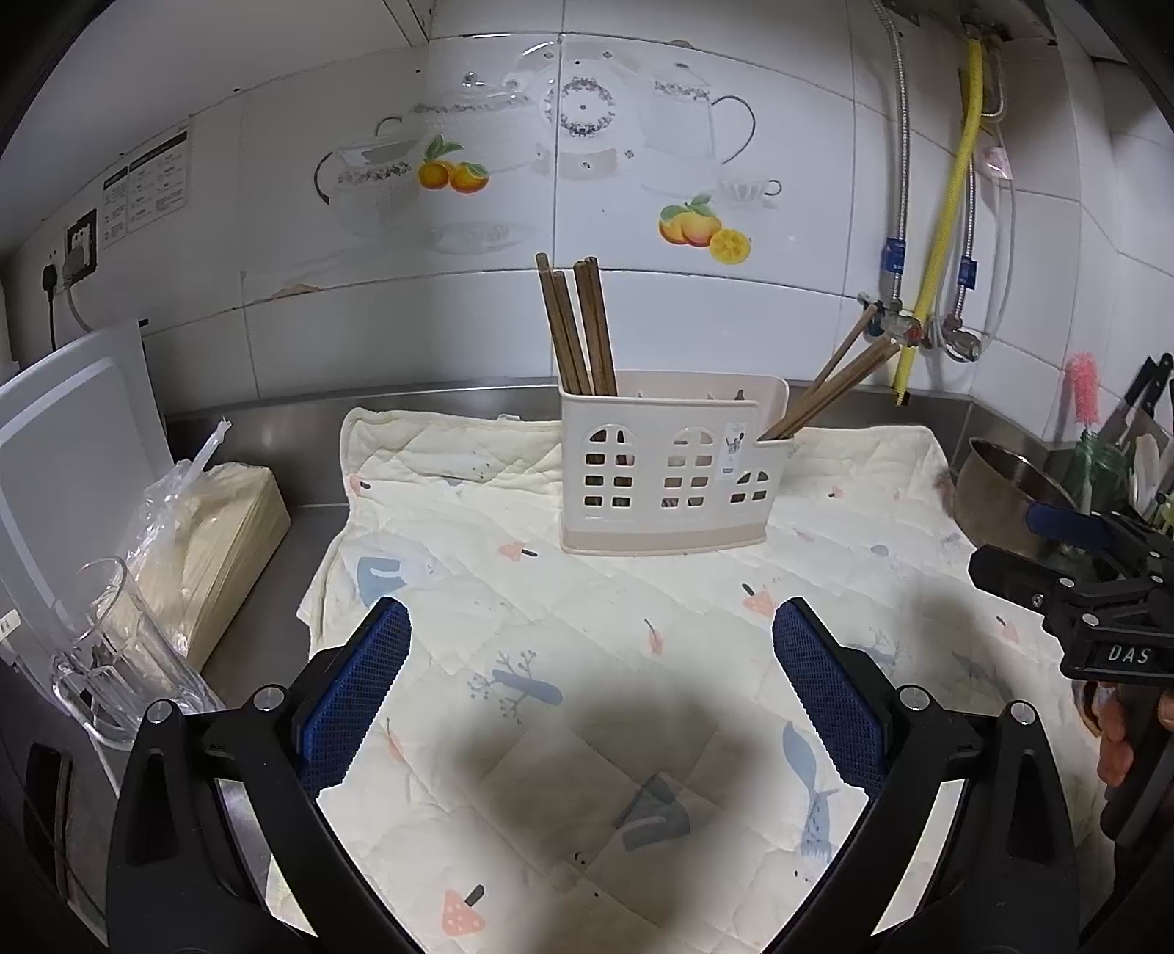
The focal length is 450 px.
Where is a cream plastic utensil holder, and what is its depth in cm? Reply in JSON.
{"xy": [666, 468], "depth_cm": 34.3}
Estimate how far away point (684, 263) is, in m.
0.401
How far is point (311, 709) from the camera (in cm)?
6.2
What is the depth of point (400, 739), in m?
0.217
